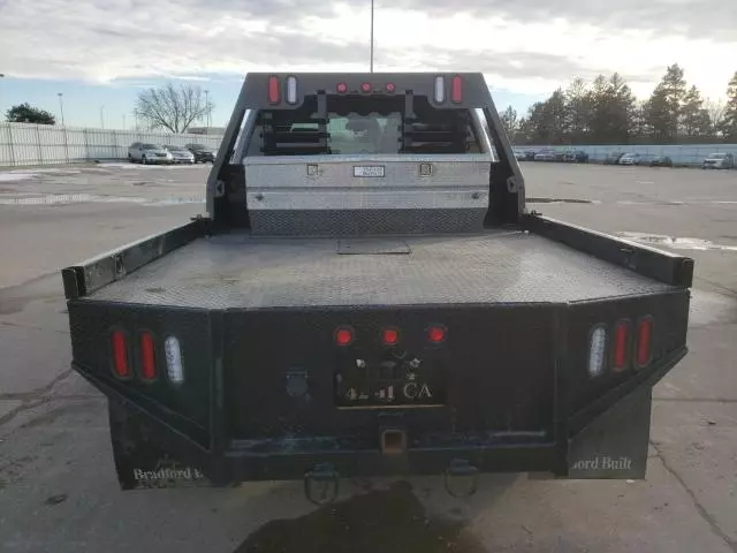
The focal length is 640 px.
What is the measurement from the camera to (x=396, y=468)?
248 centimetres

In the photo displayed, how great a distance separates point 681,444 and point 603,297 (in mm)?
1993

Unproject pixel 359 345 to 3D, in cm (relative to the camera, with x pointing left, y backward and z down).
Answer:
(3, -240, 26)

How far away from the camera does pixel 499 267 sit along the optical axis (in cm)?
325

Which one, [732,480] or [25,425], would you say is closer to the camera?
[732,480]

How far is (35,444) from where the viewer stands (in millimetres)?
3967

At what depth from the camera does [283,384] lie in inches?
96.3

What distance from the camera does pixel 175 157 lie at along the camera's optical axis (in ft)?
168

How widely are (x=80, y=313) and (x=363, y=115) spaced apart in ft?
10.0

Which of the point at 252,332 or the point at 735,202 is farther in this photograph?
the point at 735,202

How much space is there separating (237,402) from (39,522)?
1502 mm

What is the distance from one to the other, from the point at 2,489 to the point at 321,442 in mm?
2089

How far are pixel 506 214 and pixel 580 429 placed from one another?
2650 mm

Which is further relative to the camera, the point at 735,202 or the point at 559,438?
the point at 735,202

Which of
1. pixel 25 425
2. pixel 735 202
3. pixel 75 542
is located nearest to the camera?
pixel 75 542

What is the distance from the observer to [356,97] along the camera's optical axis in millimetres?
4875

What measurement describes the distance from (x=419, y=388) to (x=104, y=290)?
1.39 metres

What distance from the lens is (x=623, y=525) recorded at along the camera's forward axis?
310 centimetres

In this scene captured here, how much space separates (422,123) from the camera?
491 cm

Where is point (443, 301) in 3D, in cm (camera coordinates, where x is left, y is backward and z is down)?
(-29, -246, 10)

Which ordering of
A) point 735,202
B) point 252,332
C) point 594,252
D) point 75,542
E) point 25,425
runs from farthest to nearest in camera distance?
point 735,202, point 25,425, point 594,252, point 75,542, point 252,332

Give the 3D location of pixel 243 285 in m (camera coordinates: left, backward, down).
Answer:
(0.56, -2.87, 0.04)

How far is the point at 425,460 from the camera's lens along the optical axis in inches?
97.4
